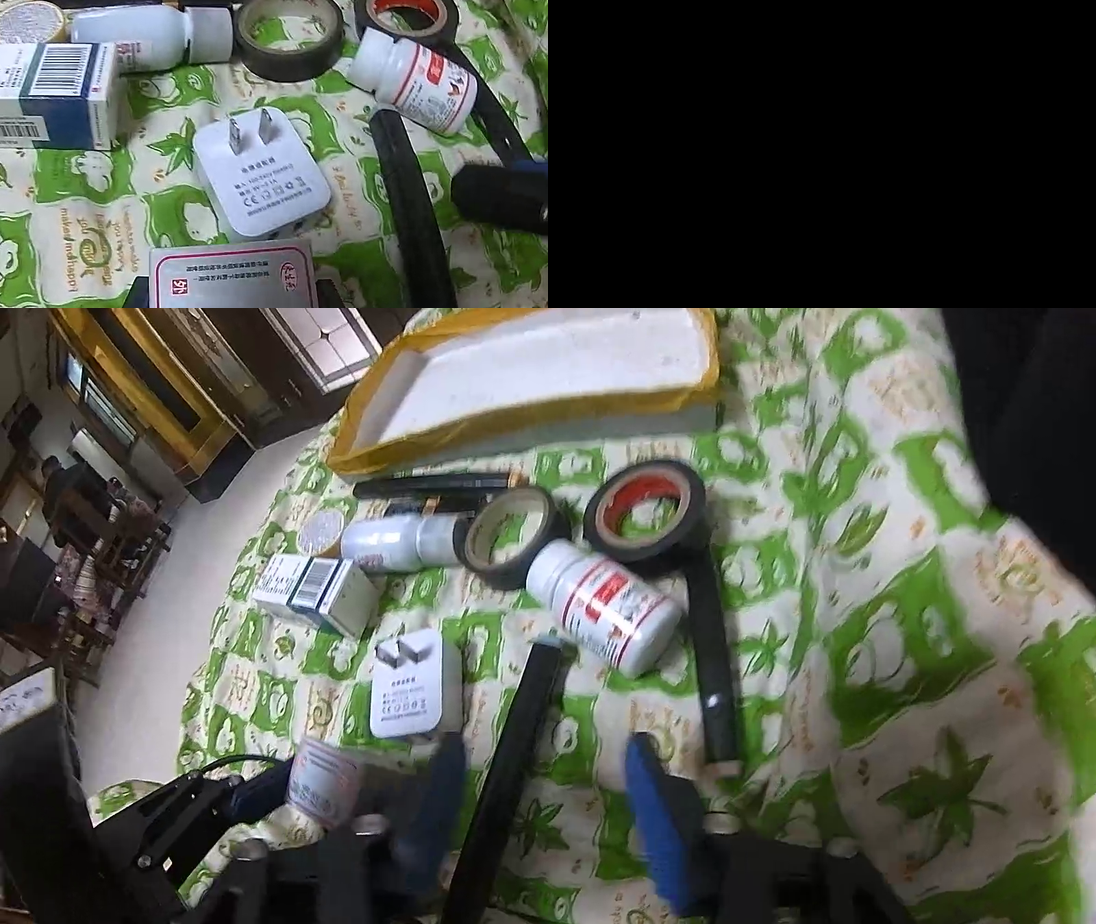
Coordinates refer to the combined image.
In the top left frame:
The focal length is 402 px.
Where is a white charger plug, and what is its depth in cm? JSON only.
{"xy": [261, 183], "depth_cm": 14.6}
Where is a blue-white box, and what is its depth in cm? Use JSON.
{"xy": [35, 94], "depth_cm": 14.3}
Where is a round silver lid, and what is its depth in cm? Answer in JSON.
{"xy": [29, 25], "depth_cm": 17.2}
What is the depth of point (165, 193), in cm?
16.1
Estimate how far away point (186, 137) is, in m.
0.17
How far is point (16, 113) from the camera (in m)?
0.15
